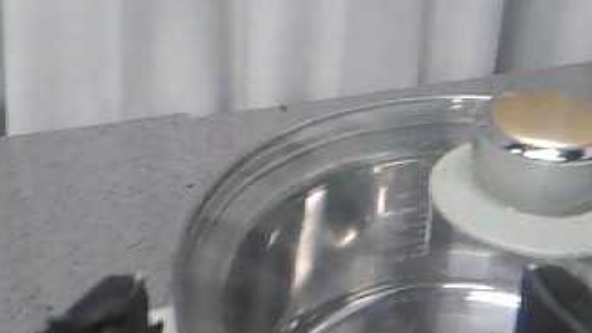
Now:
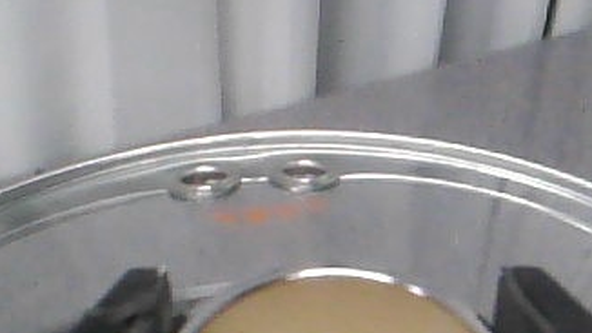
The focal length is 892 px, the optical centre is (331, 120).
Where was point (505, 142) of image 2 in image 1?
out of view
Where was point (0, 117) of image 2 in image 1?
[262, 67]
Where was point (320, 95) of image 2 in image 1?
[500, 76]
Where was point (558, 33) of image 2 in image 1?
out of view
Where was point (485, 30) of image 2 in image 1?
out of view
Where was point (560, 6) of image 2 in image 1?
out of view
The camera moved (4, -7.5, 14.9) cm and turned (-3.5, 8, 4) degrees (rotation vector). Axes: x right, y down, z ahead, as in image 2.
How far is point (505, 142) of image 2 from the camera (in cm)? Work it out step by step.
In image 1: out of view, so can't triangulate
Depth by eye ~ 59.4 cm
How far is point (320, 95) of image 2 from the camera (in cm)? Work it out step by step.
In image 1: (500, 76)
Lens distortion: small
With the camera's turn undone = (500, 76) rotated by (3.5, -8, -4) degrees = (369, 15)
Shift in y = 15 - 95 = -80 px
Pixels from centre = 15 - 120 = -105 px
Depth = (focal length * move down - pixels from centre * move ahead) / shift = (892 * (-7.5) - (-105) * 14.9) / (-80) = (-6690 - (-1564.5)) / (-80) = -5125.5 / (-80) = 64.1 cm
